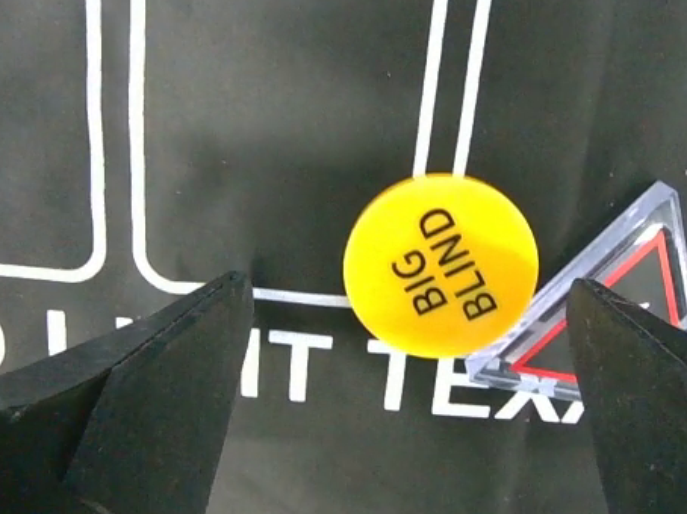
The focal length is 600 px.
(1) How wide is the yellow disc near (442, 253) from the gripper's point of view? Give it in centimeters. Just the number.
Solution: 5.0
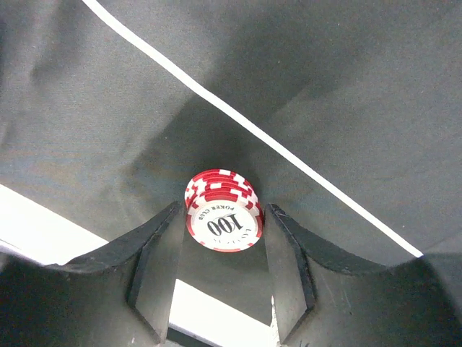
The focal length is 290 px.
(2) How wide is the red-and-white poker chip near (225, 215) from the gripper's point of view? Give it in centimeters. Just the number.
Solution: 3.6
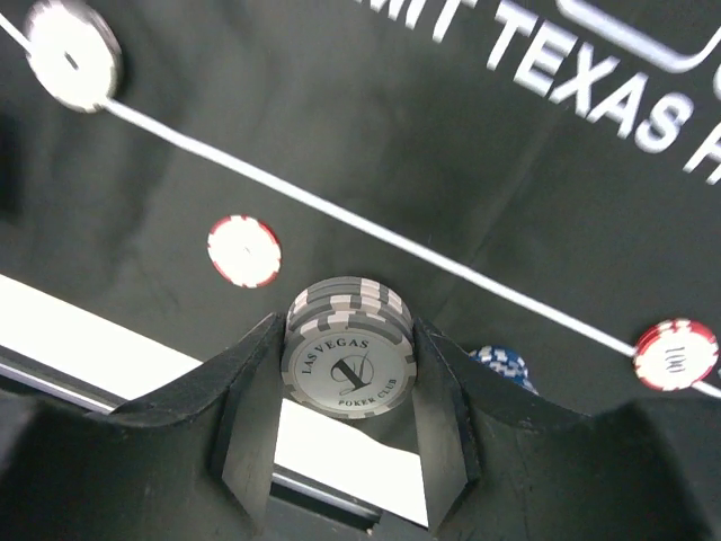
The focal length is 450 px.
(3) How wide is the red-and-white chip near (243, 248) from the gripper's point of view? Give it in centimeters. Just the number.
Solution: 4.1
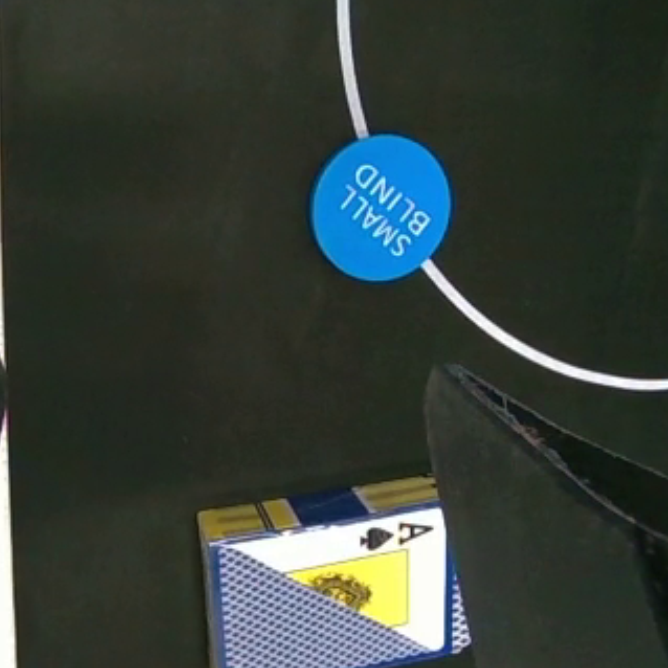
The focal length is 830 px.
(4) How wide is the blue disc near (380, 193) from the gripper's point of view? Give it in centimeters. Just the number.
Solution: 5.0
